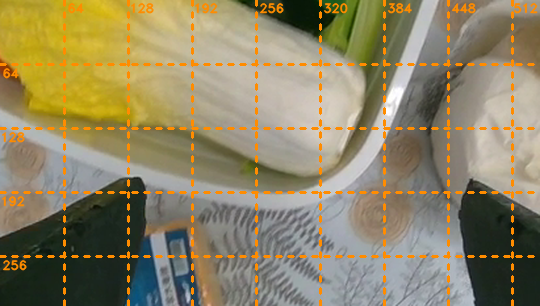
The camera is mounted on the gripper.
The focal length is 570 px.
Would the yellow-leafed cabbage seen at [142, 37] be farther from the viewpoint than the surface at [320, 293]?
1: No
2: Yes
1
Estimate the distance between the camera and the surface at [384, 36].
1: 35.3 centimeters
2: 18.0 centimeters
1
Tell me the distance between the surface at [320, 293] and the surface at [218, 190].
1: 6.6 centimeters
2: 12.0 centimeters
2
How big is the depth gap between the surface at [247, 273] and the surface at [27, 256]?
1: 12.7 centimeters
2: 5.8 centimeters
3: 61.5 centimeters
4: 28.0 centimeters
4
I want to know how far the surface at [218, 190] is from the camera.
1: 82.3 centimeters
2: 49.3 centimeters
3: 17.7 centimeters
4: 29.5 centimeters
4
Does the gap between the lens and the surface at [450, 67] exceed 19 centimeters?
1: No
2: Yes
2
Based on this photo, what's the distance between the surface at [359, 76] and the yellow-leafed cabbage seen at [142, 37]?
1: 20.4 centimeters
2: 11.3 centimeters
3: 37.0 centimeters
2
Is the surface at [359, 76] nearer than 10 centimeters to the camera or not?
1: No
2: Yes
1
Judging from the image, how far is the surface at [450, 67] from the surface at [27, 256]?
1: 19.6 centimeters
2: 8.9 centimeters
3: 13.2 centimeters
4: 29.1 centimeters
4
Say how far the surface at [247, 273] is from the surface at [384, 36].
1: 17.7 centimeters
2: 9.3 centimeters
1
